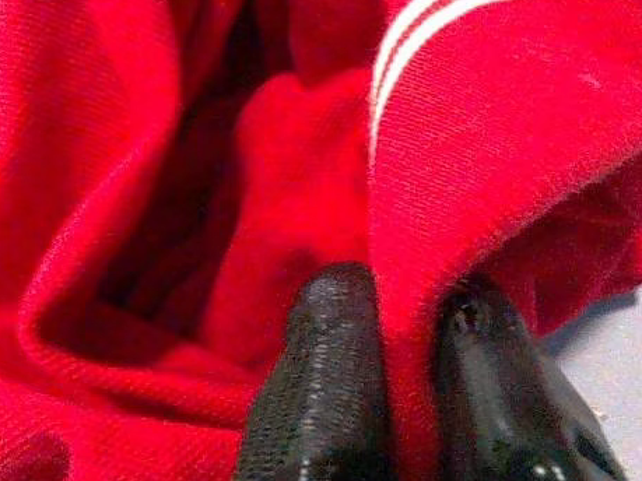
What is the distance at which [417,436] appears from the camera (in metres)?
0.069

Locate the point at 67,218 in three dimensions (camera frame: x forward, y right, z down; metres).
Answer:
(0.110, -0.047, -0.004)

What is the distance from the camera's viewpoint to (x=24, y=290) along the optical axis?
109mm

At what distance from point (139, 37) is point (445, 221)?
0.072 m

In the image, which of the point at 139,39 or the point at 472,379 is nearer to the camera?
the point at 472,379

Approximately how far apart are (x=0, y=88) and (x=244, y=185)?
1.87 inches

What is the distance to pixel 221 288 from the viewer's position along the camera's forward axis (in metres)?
0.117

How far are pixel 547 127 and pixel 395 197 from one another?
0.021m

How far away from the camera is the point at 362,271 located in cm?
7.7

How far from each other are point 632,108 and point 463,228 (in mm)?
27

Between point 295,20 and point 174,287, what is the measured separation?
0.199 ft

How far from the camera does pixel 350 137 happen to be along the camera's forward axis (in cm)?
11.3

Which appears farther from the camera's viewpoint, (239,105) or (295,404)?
(239,105)

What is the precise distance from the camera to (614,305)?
0.147m

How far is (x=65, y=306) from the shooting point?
0.323 ft

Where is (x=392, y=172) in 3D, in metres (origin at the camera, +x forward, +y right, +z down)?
(0.078, 0.010, -0.009)

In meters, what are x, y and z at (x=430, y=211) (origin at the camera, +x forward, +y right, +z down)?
(0.071, 0.014, -0.004)

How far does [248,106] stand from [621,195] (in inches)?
3.03

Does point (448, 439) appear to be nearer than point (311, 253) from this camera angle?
Yes

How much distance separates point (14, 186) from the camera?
0.353 feet

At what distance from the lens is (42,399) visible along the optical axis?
0.091 meters
